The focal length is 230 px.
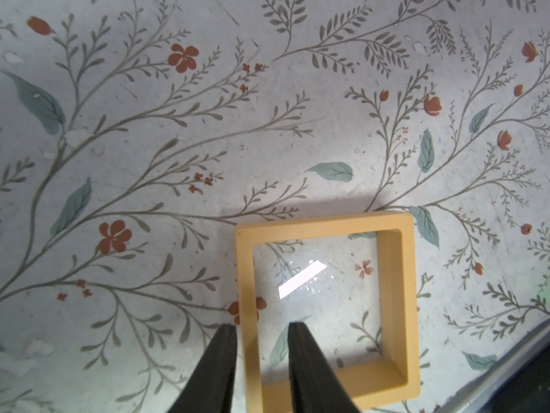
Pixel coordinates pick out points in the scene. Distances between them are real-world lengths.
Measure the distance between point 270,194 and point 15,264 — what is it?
0.126 metres

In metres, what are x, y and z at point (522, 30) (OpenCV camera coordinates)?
(0.167, -0.111, 0.161)

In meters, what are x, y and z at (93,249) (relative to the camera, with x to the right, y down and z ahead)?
(-0.089, 0.020, 0.111)

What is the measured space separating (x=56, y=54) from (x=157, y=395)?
16.7cm

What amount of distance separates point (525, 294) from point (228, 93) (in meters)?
0.231

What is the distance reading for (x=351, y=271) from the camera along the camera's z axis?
138mm

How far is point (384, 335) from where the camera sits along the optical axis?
0.461ft

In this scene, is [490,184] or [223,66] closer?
[223,66]

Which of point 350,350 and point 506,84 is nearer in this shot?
point 350,350

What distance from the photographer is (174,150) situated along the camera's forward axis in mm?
118

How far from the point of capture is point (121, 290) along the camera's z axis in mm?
114

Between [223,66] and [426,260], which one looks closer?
[223,66]

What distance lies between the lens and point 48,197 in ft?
0.352

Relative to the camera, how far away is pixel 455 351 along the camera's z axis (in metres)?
0.154

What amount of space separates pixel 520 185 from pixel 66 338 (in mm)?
283

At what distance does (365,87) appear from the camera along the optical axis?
0.455 ft

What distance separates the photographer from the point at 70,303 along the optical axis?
110 millimetres
